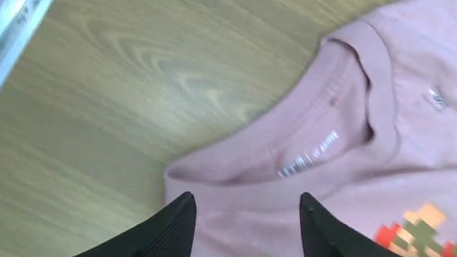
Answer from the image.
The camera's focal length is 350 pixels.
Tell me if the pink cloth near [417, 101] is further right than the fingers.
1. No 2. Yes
2.
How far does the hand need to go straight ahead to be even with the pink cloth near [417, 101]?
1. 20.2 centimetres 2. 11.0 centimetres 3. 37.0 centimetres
2.
